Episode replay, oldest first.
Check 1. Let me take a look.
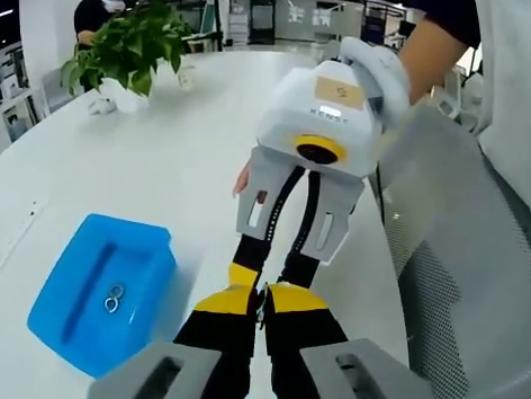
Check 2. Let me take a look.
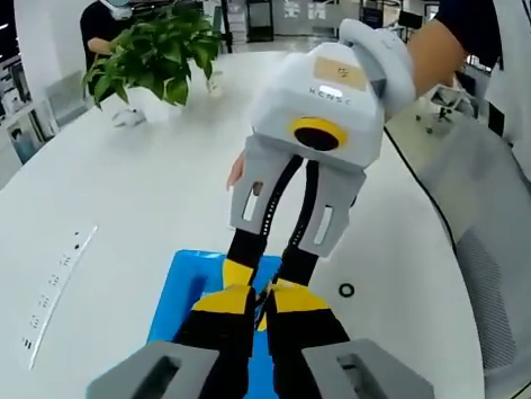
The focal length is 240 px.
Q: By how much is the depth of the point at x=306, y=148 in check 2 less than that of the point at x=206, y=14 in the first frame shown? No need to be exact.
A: 119 centimeters
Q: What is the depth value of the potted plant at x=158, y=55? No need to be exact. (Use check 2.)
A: about 43 centimeters
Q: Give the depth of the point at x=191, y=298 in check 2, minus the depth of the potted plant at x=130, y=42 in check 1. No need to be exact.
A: -16 centimeters
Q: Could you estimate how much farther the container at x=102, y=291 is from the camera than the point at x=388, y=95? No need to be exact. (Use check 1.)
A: about 11 centimeters
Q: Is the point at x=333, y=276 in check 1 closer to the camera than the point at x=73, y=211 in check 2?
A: yep
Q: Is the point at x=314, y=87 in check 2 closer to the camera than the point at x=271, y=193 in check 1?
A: yep
